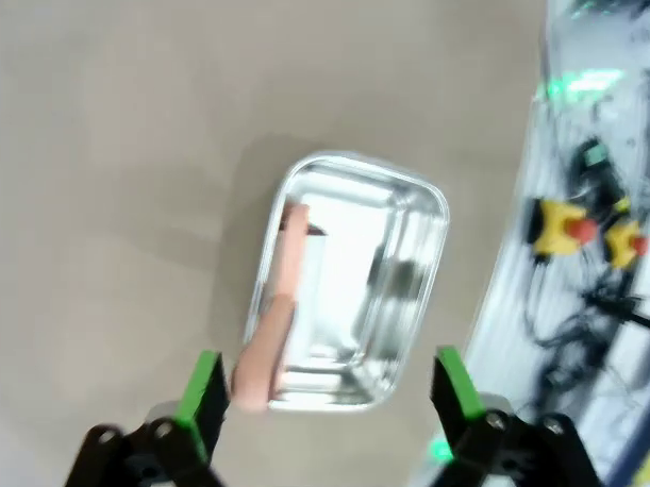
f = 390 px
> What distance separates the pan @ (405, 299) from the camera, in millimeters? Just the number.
304
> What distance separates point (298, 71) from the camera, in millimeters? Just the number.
278
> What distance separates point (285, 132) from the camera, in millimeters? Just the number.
287
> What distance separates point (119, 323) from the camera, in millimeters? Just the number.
280
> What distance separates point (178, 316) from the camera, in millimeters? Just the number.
294
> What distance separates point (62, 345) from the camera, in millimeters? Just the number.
267
